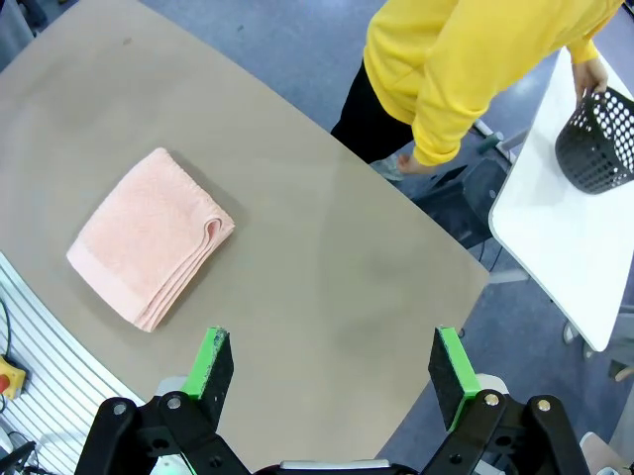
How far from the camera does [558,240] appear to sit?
78.1 cm

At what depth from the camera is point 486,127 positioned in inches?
72.13

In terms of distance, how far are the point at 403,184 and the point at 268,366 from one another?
1320 millimetres

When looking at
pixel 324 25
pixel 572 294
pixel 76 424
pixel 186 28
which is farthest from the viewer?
pixel 324 25

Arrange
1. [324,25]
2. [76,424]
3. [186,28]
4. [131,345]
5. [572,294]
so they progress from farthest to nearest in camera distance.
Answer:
[324,25] > [186,28] > [572,294] > [76,424] > [131,345]

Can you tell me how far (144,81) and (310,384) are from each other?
0.670 m

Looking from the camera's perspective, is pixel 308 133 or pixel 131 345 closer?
pixel 131 345

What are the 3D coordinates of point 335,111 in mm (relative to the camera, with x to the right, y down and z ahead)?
(83, -646, 1664)

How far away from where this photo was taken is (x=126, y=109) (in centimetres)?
60.1

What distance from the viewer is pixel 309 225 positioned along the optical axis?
0.642 meters

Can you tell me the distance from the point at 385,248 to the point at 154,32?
26.97 inches

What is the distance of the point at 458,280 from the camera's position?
2.261 ft

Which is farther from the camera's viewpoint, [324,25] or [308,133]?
[324,25]

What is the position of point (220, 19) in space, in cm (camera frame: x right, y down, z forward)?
(-52.9, -121.6, 162.2)

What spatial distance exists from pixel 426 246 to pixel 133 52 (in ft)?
2.431

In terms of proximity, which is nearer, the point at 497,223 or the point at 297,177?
the point at 297,177

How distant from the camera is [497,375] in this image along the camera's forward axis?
164.3cm

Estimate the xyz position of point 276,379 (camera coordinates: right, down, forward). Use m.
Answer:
(-0.071, 0.235, 0.587)

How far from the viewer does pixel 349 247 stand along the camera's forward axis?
650 millimetres

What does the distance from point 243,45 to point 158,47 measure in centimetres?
115.9

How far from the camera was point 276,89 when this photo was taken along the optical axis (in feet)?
5.301

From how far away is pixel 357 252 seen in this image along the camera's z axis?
65.2 centimetres

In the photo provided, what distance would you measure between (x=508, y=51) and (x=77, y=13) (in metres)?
0.933
